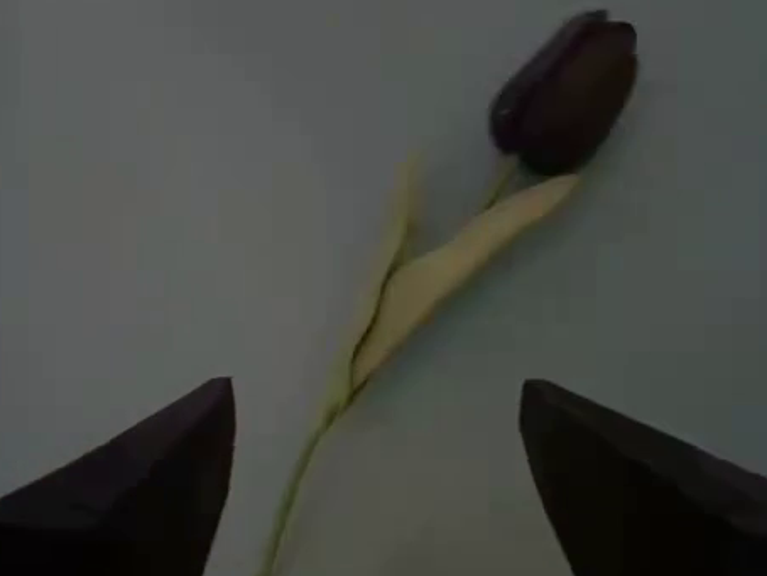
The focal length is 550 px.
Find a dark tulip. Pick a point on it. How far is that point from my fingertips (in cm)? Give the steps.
Where the fingertips would meet: at (382, 400), depth ≈ 10.9 cm
Dark tulip: at (566, 88), depth ≈ 15.4 cm
Ahead = object depth − fingertip depth = 15.4 − 10.9 = 4.5 cm
Right of the fingertips ≈ 5.7 cm
Down from the fingertips ≈ -8.0 cm
Straight-line distance = √(ahead² + right² + down²) = √(4.5² + 5.7² + (-8.0)²) = 10.8 cm
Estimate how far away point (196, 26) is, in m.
0.26
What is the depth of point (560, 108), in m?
0.15
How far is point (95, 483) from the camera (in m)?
0.06
